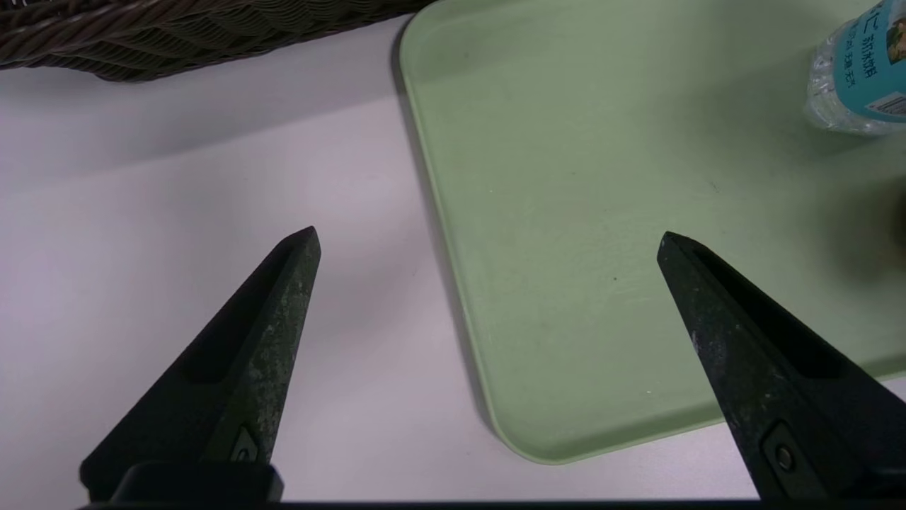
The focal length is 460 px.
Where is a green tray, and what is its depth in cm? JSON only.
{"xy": [614, 132], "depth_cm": 26.6}
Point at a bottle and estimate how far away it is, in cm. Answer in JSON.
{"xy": [857, 75], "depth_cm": 22.8}
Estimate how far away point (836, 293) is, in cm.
25.5
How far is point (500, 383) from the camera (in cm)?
25.4
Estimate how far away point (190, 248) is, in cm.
26.7
